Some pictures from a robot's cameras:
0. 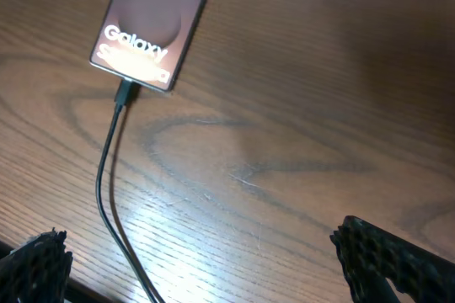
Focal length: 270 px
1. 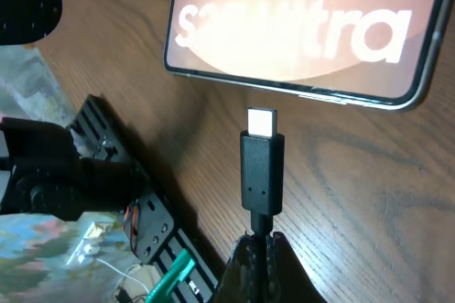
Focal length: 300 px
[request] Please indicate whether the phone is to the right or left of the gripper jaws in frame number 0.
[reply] Left
